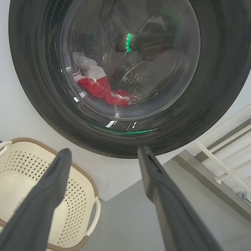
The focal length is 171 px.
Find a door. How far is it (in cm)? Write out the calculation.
Position in the image: (36, 87)
Edges: (19, 79), (246, 79)
Size in pixels = 246 − 19 = 227 px
Actual size ≈ 47.0 cm
Distance from the camera = focal length × actual size / size in pixels = 171 × 47.0 / 227 = 35.4 cm
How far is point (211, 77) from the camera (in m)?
0.338
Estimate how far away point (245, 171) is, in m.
1.519
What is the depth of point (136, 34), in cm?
38.3
